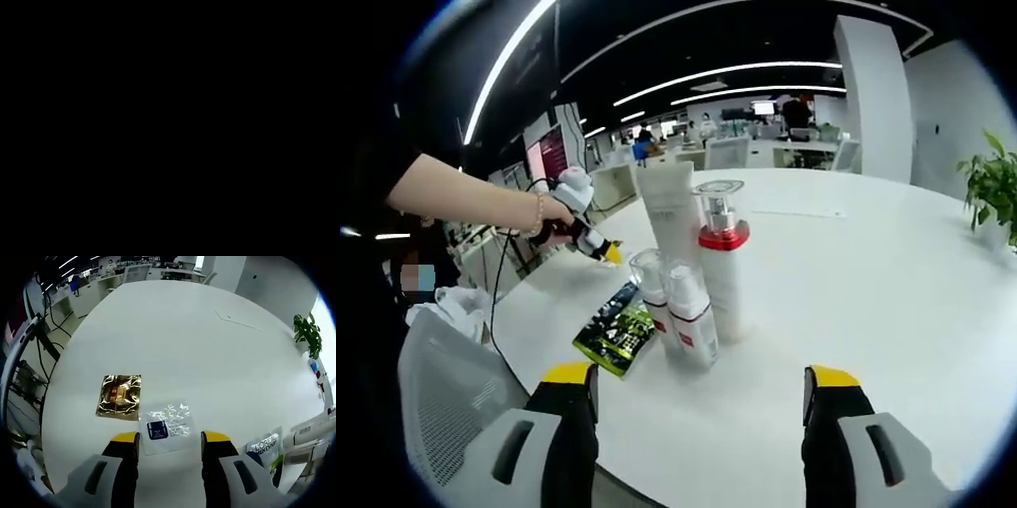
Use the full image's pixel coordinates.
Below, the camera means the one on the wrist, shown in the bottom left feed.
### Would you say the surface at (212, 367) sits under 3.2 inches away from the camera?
No

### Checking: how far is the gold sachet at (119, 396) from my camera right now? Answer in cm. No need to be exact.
14 centimetres

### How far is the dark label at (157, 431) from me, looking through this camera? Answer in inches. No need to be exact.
5 inches

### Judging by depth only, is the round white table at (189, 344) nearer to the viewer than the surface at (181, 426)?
No

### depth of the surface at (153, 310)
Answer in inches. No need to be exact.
10 inches

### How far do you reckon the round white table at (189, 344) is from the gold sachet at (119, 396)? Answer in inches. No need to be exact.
6 inches

